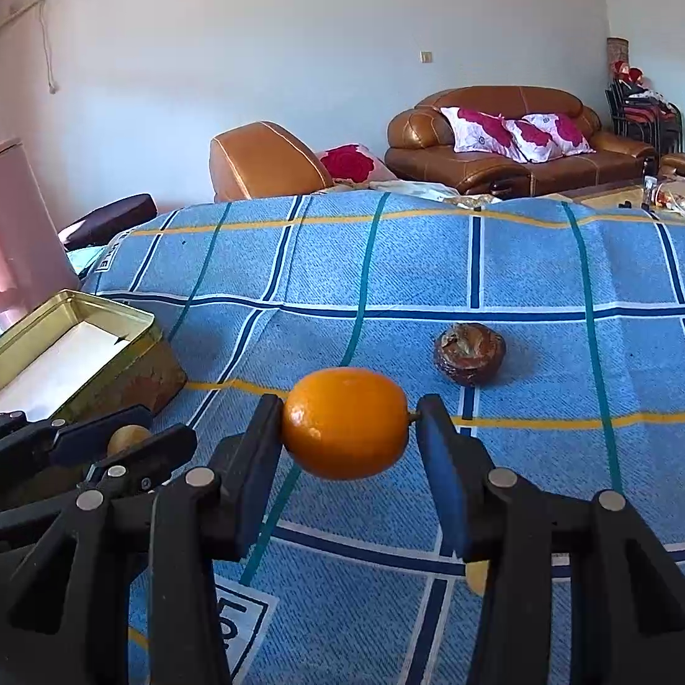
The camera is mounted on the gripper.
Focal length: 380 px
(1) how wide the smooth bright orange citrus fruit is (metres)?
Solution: 0.037 m
